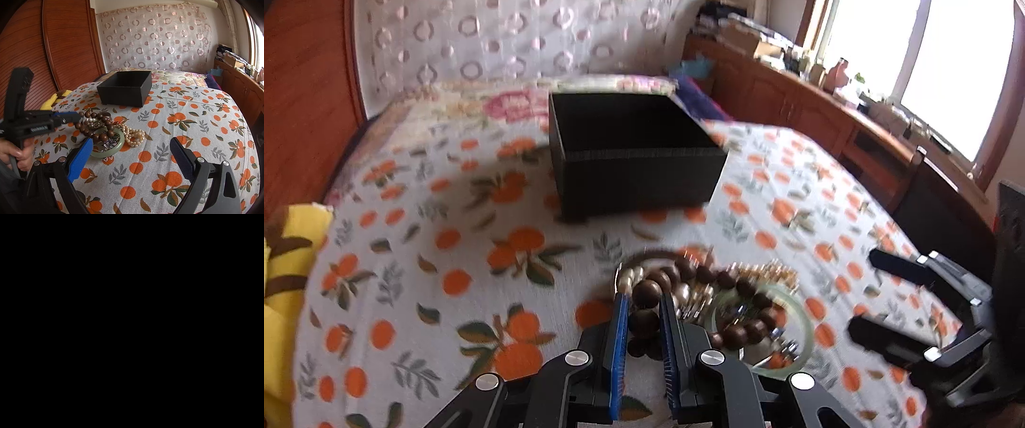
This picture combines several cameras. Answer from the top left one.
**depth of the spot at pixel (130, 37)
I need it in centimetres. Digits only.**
168.7

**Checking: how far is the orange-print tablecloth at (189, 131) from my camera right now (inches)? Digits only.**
6.9

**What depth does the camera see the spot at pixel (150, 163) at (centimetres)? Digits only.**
14.1

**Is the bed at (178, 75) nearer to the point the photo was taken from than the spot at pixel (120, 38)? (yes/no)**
yes

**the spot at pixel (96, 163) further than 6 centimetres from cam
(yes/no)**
yes

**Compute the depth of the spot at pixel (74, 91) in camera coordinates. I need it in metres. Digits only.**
0.428

